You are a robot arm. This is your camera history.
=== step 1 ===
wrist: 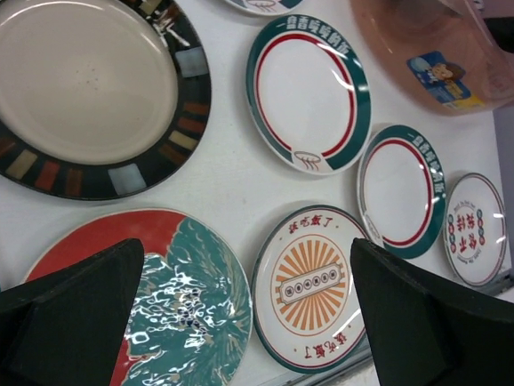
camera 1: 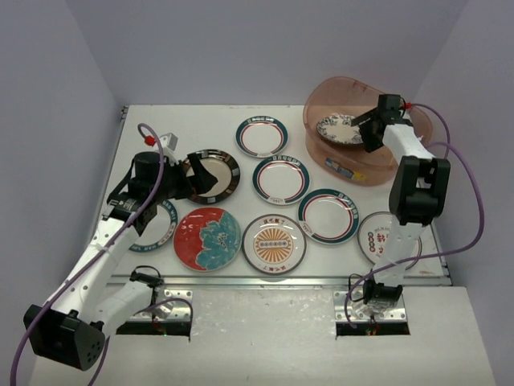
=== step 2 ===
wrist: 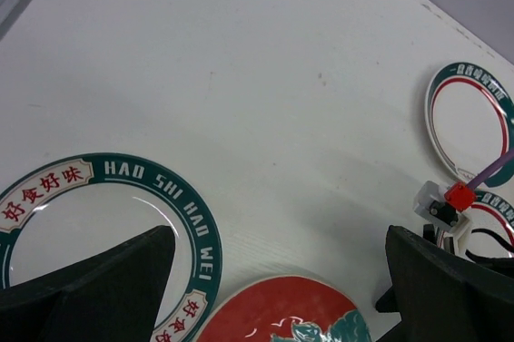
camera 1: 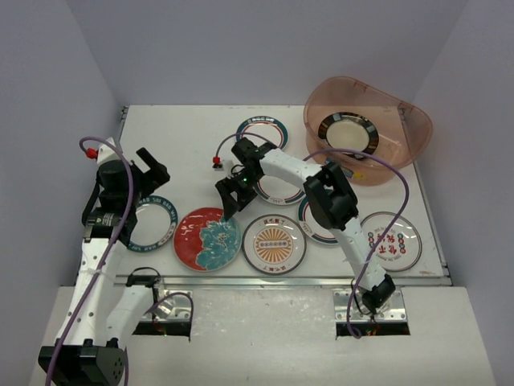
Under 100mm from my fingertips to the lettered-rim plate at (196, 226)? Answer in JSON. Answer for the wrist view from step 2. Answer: {"estimate": false}
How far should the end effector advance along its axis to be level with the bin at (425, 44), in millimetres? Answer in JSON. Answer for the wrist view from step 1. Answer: {"estimate_mm": 362}
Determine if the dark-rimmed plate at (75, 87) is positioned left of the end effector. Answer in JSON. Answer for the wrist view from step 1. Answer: {"estimate": true}
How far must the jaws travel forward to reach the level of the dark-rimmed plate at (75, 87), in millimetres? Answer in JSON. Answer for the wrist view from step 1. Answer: {"estimate_mm": 195}
